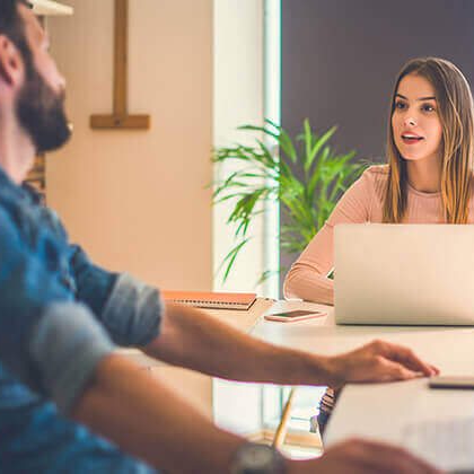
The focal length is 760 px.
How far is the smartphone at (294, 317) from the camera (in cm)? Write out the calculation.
Edge pixels: (266, 320), (322, 312)
Actual span across the view ≈ 14.3 cm
Apparent span = √((322 − 266)² + (320 − 312)²) = 57 px
Distance from the camera = focal length × actual span ÷ apparent span = 760 × 14.3 ÷ 57 = 190.7 cm
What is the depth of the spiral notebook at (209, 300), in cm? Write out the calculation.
Edge pixels: (163, 297), (256, 301)
Actual span across the view ≈ 25.3 cm
Apparent span = √((256 − 163)² + (301 − 297)²) = 93 px
Distance from the camera = focal length × actual span ÷ apparent span = 760 × 25.3 ÷ 93 = 206.8 cm
